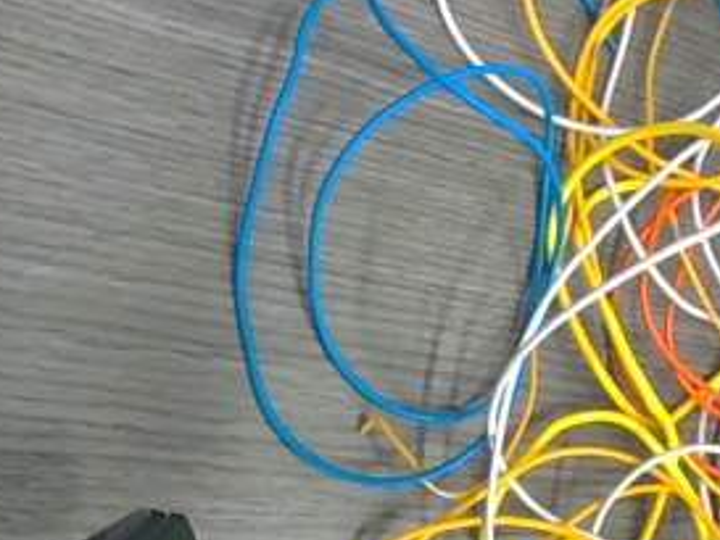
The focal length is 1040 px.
<question>Who's closer to the camera, the point at <499, 248> or the point at <154, 183>?</question>
<answer>the point at <154, 183></answer>
<question>If I'm looking through this camera, how far away is the point at <286, 233>? Give it in cm.</question>
<answer>22.3 centimeters</answer>
<question>What's the depth of the point at <1, 293> in this frame? Give it in cm.</question>
<answer>19.9 centimeters</answer>
<question>how far away is the point at <586, 449> from the camera in this shot
Give it in cm.</question>
<answer>23.8 centimeters</answer>
